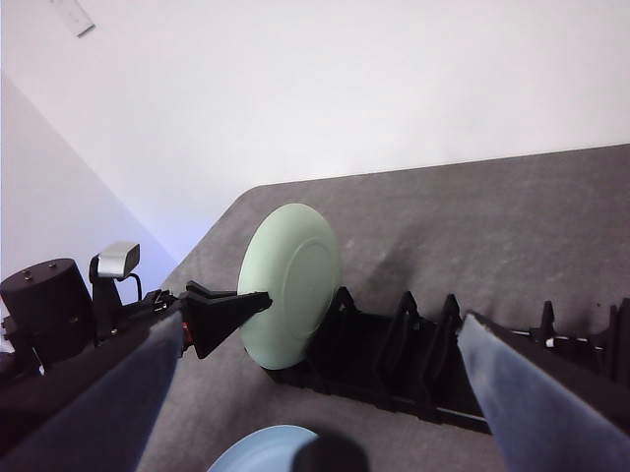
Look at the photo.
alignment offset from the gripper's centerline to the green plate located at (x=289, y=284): left: 1 inch, down: 6 inches
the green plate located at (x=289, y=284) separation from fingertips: 13 inches
